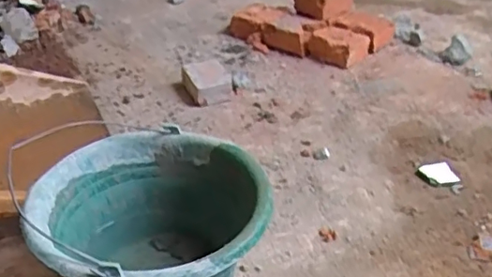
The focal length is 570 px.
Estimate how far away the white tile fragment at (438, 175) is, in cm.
91.5
